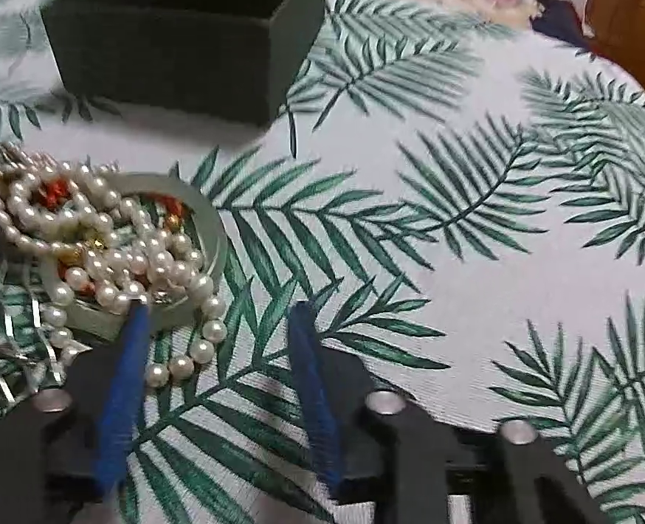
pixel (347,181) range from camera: 7.8 inches
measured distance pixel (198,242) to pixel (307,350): 3.2 inches
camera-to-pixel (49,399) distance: 2.8 inches
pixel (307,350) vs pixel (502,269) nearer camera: pixel (307,350)
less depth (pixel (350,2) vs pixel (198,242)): pixel (198,242)
